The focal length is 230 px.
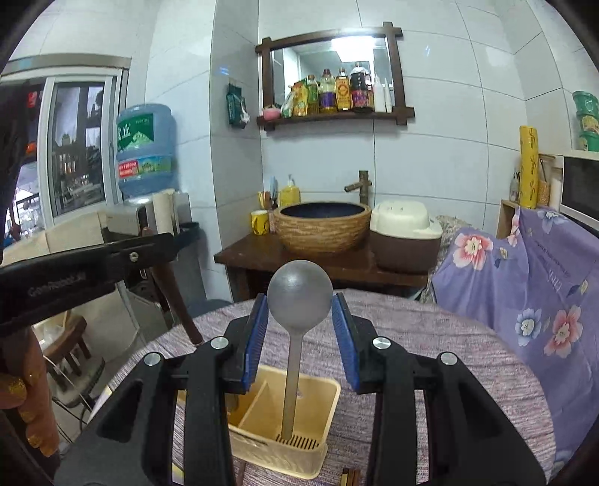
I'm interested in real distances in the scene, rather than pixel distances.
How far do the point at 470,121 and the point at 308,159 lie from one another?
0.86 m

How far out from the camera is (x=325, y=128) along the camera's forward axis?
102.8 centimetres

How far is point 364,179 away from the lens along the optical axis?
3.160ft

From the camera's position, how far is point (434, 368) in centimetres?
6.1

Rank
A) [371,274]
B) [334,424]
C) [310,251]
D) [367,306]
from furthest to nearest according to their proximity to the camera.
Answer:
[310,251] > [371,274] > [367,306] > [334,424]

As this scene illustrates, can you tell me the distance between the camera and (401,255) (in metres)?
0.62

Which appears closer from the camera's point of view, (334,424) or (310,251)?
(334,424)

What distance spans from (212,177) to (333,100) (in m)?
0.63

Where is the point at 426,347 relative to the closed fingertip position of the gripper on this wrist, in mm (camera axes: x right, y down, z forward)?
(237, 164, 224)

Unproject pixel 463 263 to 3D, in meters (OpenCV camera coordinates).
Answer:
(0.495, 0.068, 0.568)

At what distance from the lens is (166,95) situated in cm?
79.9

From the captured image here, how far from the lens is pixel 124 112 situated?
2.004 ft

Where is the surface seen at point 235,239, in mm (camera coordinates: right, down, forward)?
(-299, -8, 1035)

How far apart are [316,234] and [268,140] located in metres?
0.69

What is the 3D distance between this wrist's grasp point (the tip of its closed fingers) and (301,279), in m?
0.01

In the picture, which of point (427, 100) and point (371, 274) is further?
point (427, 100)

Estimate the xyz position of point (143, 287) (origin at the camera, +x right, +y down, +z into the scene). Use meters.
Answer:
(-0.718, 0.210, 0.861)

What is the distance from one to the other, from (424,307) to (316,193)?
81.9 cm

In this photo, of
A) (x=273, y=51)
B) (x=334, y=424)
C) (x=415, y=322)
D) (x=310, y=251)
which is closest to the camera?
(x=334, y=424)

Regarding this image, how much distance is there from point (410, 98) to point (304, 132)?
1.843 ft

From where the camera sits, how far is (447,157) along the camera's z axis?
0.87m

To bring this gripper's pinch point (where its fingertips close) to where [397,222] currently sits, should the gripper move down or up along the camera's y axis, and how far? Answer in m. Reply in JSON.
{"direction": "up", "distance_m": 0.089}

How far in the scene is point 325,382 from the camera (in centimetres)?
16.7

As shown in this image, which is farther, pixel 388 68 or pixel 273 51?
pixel 273 51

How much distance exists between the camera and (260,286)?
38.47 inches

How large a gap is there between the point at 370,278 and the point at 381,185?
1.782 feet

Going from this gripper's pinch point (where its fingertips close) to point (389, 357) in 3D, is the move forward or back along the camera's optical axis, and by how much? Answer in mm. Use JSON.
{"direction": "back", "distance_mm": 63}
